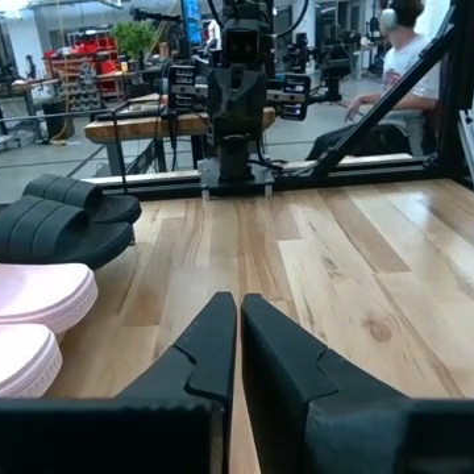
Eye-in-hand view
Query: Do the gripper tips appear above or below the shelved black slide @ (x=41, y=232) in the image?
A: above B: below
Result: B: below
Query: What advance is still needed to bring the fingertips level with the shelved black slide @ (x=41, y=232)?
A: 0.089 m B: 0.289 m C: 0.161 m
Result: B: 0.289 m
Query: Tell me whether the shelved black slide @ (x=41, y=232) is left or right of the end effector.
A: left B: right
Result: A: left
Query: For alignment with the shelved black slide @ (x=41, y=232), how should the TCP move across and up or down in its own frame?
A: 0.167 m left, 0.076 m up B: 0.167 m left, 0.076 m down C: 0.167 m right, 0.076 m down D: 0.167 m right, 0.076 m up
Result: B: 0.167 m left, 0.076 m down
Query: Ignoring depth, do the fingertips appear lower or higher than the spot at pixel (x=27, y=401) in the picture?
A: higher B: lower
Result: A: higher
